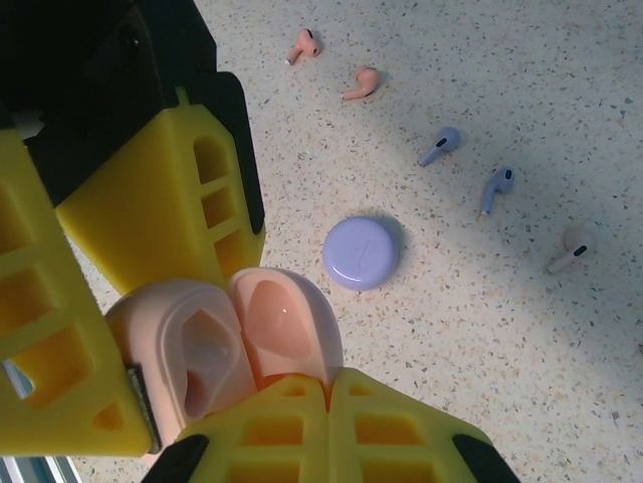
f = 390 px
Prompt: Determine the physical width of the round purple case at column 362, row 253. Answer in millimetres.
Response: 48 millimetres.

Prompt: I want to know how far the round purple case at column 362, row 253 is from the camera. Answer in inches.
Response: 9.8 inches.

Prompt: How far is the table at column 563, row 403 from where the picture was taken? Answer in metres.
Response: 0.216 metres.

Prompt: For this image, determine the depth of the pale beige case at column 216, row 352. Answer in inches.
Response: 3.2 inches.

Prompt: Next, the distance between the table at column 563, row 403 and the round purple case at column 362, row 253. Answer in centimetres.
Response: 14.1 centimetres.

